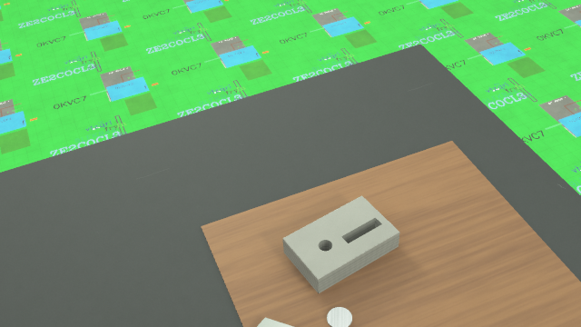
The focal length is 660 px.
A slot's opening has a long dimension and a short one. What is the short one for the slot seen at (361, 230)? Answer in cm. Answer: 1
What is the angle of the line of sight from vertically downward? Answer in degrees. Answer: 46
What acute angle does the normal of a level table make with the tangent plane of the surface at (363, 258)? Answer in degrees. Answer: 1
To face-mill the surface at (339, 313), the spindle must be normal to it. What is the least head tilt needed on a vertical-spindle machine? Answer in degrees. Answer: 0
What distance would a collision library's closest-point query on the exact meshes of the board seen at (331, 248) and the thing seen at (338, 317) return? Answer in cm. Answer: 2
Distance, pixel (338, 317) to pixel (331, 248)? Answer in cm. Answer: 6
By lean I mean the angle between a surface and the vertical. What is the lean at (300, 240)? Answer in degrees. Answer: 90
